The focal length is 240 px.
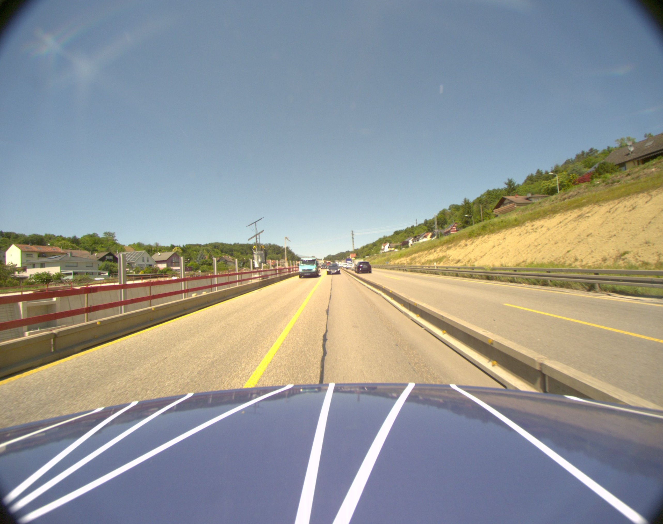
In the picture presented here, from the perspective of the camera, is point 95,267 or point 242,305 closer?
point 242,305

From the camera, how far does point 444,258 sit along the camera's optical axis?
32.6 metres

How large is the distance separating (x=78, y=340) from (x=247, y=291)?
895 centimetres

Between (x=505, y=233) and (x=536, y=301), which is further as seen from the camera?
(x=505, y=233)

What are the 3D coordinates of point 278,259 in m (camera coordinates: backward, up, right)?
(-47.64, 0.37, -10.75)

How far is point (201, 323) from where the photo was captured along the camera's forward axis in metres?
7.14

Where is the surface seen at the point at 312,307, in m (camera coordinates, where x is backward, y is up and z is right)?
(-8.85, -1.71, -0.72)

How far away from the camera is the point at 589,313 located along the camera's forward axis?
6.55m

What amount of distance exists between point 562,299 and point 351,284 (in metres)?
11.2

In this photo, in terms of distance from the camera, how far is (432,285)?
1527 cm

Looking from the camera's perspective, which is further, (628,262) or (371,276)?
(371,276)

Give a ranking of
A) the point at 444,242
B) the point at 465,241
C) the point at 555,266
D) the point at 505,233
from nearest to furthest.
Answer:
the point at 555,266 < the point at 505,233 < the point at 465,241 < the point at 444,242

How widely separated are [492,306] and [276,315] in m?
7.36

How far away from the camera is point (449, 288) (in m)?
13.5

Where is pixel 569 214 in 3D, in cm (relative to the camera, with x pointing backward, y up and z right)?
(-2035, 411, 2046)

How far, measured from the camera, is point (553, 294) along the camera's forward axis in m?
9.80

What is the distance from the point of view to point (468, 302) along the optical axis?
8.69 m

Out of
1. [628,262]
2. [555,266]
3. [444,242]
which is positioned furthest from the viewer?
[444,242]

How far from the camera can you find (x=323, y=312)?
784cm

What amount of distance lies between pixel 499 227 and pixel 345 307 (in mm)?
29326

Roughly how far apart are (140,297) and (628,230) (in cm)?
5589

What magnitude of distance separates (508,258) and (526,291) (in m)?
11.5

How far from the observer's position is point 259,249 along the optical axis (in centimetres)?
2439
